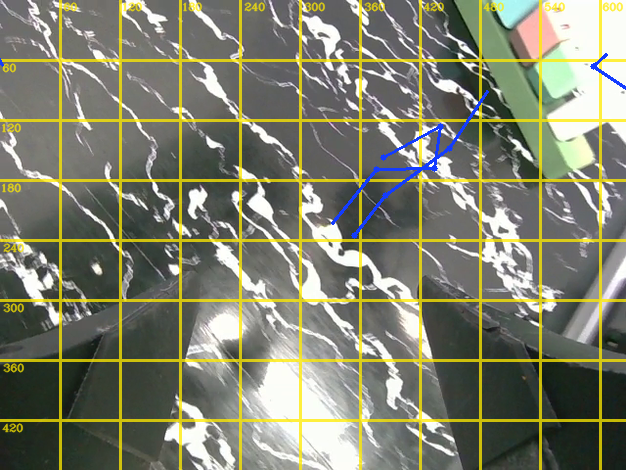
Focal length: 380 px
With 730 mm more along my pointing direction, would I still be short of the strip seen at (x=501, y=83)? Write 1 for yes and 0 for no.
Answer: 0
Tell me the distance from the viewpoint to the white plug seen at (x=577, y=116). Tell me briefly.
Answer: 362 mm from the camera.
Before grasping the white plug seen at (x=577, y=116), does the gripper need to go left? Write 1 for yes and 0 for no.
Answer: 0
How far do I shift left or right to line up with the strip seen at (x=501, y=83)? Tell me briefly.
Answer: Should be 206 mm to the right.
